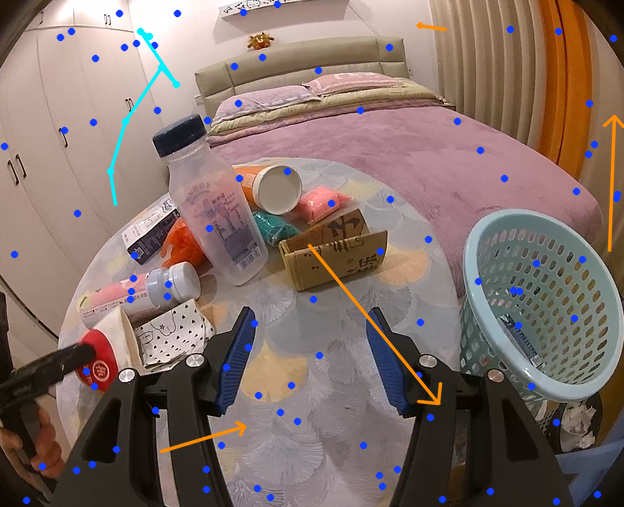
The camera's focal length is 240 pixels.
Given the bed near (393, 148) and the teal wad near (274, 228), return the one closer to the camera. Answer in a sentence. Between the bed near (393, 148) and the teal wad near (274, 228), the lens is nearest to the teal wad.
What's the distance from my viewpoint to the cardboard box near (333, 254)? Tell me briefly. The cardboard box near (333, 254) sits 18.2 cm from the camera.
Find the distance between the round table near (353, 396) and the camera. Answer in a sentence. From the viewpoint of this photo, the round table near (353, 396) is 14.5 cm away.
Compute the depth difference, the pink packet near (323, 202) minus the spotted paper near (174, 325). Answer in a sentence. With the spotted paper near (174, 325) set to zero depth, the pink packet near (323, 202) sits at 6.9 cm.
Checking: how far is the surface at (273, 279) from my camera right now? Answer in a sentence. Looking through the camera, the surface at (273, 279) is about 23.4 cm away.
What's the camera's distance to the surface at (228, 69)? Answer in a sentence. The estimated depth of the surface at (228, 69) from the camera is 151.7 cm.
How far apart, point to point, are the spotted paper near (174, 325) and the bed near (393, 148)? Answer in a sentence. distance from the spotted paper near (174, 325) to the bed near (393, 148) is roughly 93.0 cm
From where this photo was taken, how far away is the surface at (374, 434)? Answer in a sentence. Along the camera's viewing axis, the surface at (374, 434) is 12.3 cm out.
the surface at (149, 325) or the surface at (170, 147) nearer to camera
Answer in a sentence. Out of the surface at (149, 325) and the surface at (170, 147), closest to the camera is the surface at (170, 147).
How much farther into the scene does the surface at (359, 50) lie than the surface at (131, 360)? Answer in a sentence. Along the depth axis, the surface at (359, 50) lies beyond the surface at (131, 360) by 140.2 cm.
